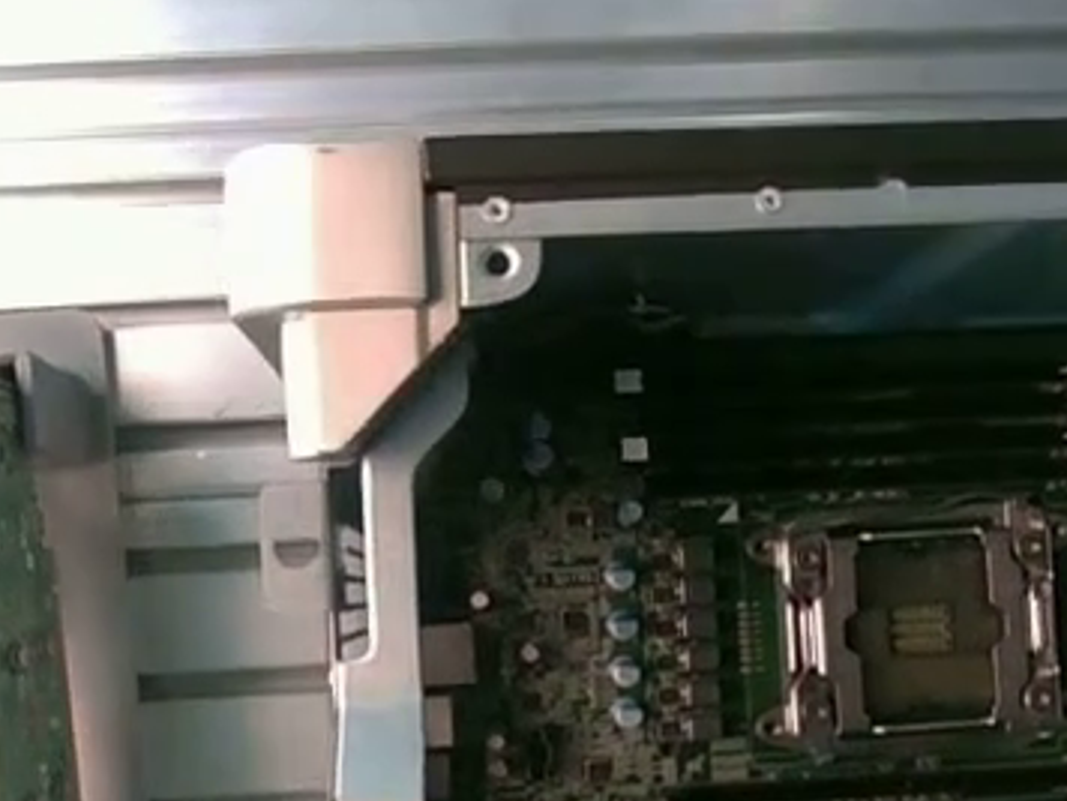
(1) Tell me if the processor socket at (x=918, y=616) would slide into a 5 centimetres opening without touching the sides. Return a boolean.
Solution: false
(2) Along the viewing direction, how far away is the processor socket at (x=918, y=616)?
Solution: 36.2 centimetres
